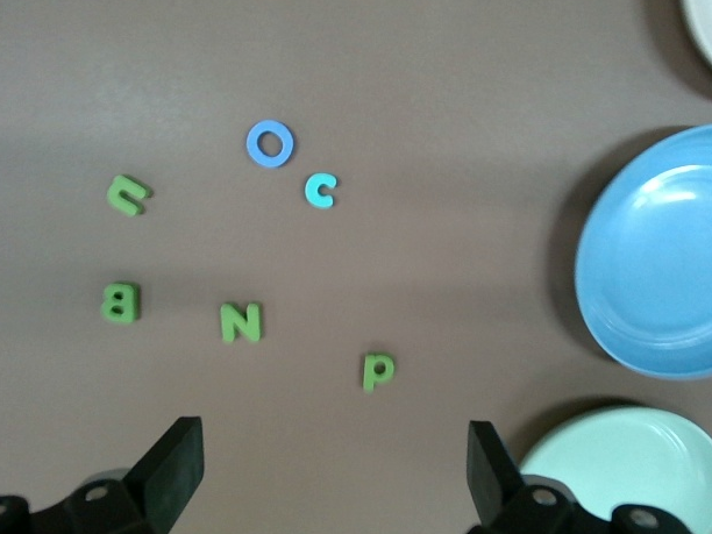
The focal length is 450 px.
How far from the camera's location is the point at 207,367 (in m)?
0.376

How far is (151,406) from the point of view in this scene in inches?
15.13

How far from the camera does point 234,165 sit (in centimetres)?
33.6

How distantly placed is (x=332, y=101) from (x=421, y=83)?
0.066m

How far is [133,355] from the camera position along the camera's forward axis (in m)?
0.372

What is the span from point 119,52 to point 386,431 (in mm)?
361

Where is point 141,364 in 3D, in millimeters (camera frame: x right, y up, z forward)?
(-178, -81, 374)

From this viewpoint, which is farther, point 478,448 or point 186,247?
point 186,247

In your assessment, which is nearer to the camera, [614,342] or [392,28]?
[392,28]

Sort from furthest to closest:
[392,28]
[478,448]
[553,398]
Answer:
[553,398], [392,28], [478,448]

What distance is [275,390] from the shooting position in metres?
0.384

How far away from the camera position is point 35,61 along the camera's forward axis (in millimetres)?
315

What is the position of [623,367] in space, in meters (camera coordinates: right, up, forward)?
(0.236, -0.089, 0.391)

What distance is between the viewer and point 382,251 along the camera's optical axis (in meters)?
0.356

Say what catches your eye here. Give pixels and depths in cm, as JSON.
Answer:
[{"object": "curved green letter", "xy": [129, 196], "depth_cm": 33.8}]

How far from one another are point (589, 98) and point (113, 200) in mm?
361

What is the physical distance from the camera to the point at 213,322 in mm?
367

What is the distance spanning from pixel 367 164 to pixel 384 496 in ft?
0.987
